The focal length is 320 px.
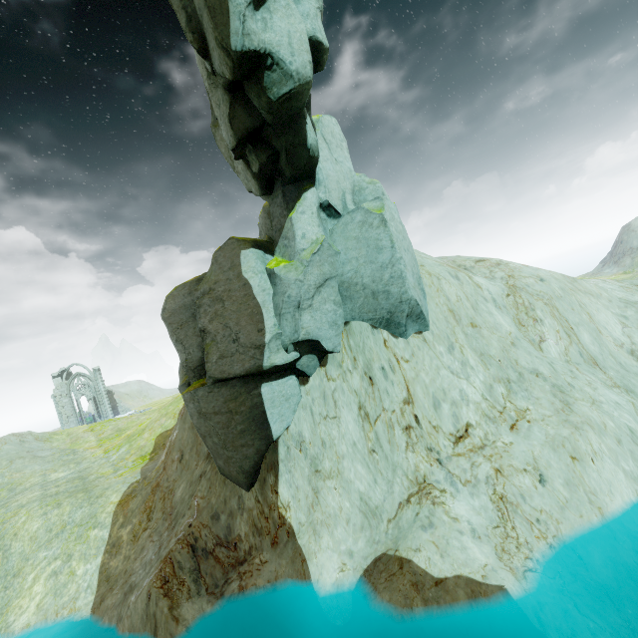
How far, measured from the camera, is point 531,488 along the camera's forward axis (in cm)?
1147

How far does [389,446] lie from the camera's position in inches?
527

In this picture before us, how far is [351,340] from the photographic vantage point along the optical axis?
1482 cm

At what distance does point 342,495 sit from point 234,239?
12493mm

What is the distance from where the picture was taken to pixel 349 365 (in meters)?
14.7

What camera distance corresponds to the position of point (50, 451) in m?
30.8

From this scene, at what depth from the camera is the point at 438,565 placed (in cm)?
1017

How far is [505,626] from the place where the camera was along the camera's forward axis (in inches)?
356

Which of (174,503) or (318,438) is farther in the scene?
(174,503)

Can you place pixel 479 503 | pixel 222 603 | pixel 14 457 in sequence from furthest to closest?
pixel 14 457, pixel 222 603, pixel 479 503

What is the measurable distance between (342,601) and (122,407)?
63.7 m

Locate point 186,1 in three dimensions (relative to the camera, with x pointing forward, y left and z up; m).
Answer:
(11.23, 4.65, 11.18)

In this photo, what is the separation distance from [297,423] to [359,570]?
600 cm

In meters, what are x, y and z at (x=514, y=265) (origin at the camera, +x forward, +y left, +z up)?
(17.70, -10.87, 2.96)

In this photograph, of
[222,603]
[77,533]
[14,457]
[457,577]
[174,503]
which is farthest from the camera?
[14,457]

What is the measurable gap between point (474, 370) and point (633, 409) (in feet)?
20.7

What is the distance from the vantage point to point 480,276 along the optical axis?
17219 millimetres

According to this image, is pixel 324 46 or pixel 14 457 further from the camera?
pixel 14 457

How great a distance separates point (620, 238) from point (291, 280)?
51.3 meters

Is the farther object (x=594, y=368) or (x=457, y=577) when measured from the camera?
(x=594, y=368)

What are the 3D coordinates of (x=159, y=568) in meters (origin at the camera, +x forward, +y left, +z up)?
(12.87, 6.41, -10.07)

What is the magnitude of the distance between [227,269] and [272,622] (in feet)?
46.3

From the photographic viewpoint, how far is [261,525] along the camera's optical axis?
550 inches
